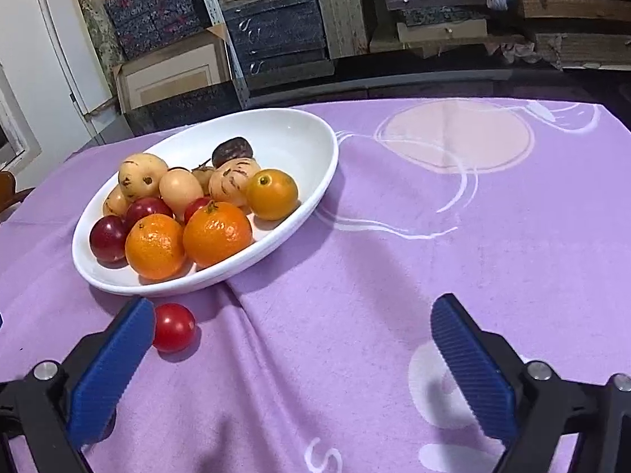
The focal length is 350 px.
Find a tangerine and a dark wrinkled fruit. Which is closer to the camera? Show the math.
Tangerine: pixel (217, 232), depth ≈ 21.3 cm
Dark wrinkled fruit: pixel (233, 148), depth ≈ 33.0 cm
Depths: 21.3 < 33.0
Closer: tangerine
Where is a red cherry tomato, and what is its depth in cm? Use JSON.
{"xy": [177, 329], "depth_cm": 18.6}
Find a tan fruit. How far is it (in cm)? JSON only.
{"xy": [142, 171], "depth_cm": 27.6}
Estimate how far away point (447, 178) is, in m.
0.260
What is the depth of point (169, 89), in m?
1.441
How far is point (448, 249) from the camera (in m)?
0.204
